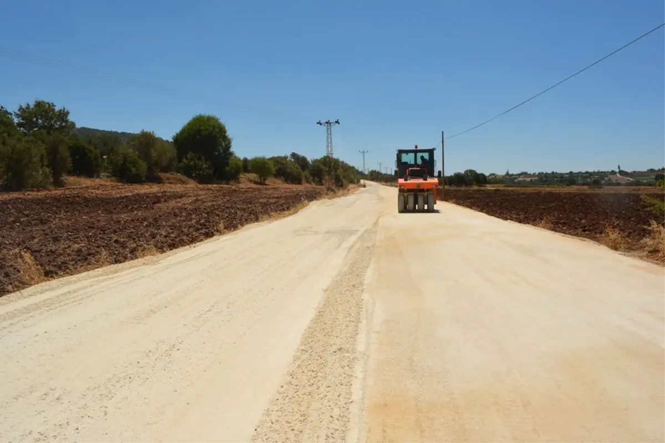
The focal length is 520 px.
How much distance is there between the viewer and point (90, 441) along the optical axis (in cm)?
434

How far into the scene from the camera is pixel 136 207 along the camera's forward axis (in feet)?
97.5

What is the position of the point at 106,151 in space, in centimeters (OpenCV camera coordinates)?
(-3036, -942, 6938)

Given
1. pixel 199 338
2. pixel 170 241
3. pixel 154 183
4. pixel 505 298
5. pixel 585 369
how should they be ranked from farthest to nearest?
pixel 154 183
pixel 170 241
pixel 505 298
pixel 199 338
pixel 585 369

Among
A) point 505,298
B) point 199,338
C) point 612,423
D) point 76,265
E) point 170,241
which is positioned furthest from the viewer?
point 170,241

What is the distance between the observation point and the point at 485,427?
452 centimetres

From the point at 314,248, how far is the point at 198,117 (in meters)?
67.6

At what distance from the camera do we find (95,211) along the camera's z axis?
1064 inches

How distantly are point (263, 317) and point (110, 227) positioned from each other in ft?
44.4

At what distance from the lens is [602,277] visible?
33.1 ft

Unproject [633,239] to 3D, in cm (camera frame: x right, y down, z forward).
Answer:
(995, 60, 1708)

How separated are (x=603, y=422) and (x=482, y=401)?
1.03m

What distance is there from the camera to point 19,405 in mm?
4992

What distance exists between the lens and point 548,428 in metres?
4.47

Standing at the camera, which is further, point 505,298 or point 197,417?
point 505,298

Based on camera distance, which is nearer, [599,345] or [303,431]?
[303,431]

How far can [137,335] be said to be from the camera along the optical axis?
276 inches

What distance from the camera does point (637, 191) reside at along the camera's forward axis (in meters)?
62.5

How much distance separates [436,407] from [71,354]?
4.40 meters

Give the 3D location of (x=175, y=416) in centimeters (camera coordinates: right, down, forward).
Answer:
(-145, 180, 476)

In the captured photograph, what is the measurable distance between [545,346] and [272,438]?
373 centimetres

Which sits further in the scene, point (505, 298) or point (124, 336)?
point (505, 298)

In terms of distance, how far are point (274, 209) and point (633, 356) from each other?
2630 cm
